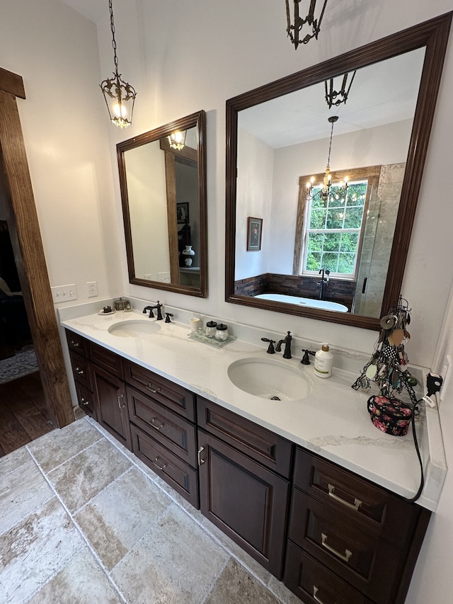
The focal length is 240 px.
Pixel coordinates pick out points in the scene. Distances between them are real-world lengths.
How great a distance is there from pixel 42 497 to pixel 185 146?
2382mm

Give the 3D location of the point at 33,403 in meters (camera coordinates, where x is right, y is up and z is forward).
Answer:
(-1.85, -0.97, 2.32)

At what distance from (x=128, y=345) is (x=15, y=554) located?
1.15 m

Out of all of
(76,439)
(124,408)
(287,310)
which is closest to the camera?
(287,310)

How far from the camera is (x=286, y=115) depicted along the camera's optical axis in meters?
1.22

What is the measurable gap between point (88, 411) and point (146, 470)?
734mm

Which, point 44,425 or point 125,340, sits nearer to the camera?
point 125,340

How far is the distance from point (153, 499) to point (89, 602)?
1.52ft

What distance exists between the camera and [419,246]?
988 mm

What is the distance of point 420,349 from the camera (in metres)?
1.05

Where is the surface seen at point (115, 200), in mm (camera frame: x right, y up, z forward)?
(-970, 881, 2109)

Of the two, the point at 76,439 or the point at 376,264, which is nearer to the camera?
the point at 376,264

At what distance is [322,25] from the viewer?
1026 millimetres

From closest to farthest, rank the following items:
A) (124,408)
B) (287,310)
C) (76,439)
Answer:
(287,310) → (124,408) → (76,439)

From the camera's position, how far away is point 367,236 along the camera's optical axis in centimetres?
111

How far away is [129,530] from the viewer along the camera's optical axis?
1.33 meters

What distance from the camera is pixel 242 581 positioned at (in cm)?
114

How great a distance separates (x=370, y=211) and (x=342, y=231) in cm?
14

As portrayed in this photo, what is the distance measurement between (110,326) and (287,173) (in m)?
1.60

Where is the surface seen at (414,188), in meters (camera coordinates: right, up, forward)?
(0.74, 0.44, 0.95)

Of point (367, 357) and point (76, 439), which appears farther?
point (76, 439)

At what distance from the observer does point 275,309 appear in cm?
141

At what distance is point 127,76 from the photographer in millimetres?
1733
